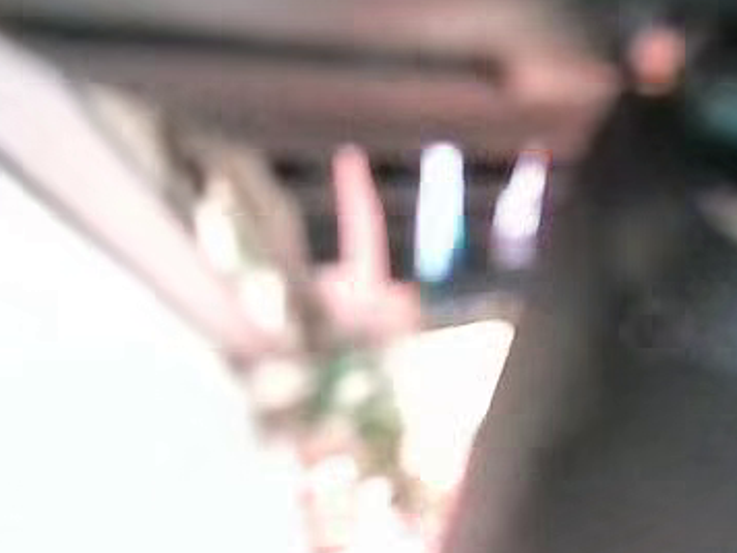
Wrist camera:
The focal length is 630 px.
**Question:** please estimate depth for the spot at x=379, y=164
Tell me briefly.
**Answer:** Somewhere near 9.2 centimetres.

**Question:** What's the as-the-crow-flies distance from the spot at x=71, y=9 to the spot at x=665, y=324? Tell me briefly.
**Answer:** 5.3 centimetres or so.

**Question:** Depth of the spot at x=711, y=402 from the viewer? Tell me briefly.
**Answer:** 4.3 centimetres from the camera.

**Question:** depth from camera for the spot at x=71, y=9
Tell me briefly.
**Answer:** Depth: 5.6 centimetres.

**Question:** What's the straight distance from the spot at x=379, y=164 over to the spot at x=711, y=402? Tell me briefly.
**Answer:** ~6.0 centimetres

